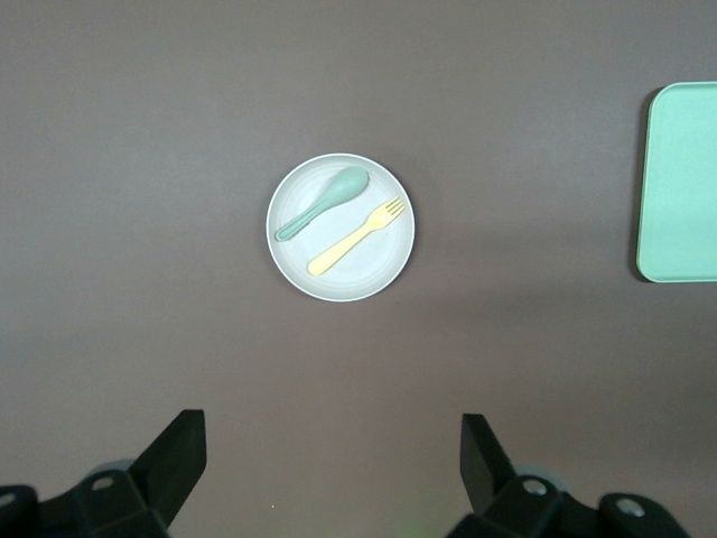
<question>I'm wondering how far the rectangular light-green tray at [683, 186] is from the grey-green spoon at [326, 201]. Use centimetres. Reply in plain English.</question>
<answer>A straight line from the grey-green spoon at [326, 201] to the rectangular light-green tray at [683, 186] would be 48.4 centimetres long.</answer>
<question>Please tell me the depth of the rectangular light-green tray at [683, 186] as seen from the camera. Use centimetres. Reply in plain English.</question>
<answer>The rectangular light-green tray at [683, 186] sits 58.2 centimetres from the camera.</answer>
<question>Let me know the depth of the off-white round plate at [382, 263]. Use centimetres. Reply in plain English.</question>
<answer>The distance between the lens and the off-white round plate at [382, 263] is 60.5 centimetres.</answer>
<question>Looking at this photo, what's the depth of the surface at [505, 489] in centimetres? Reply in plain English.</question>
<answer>The estimated depth of the surface at [505, 489] from the camera is 11.0 centimetres.</answer>
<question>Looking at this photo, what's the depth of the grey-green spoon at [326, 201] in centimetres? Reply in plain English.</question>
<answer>The depth of the grey-green spoon at [326, 201] is 58.7 centimetres.</answer>
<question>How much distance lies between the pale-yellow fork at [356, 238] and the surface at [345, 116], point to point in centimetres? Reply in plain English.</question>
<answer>In the real scene, the pale-yellow fork at [356, 238] and the surface at [345, 116] are separated by 16.4 centimetres, point to point.</answer>
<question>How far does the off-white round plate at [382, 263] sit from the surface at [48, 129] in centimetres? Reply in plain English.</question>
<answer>The Euclidean distance from the surface at [48, 129] to the off-white round plate at [382, 263] measures 48.7 centimetres.</answer>
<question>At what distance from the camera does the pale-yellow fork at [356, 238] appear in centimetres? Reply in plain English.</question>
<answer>The distance between the lens and the pale-yellow fork at [356, 238] is 59.7 centimetres.</answer>
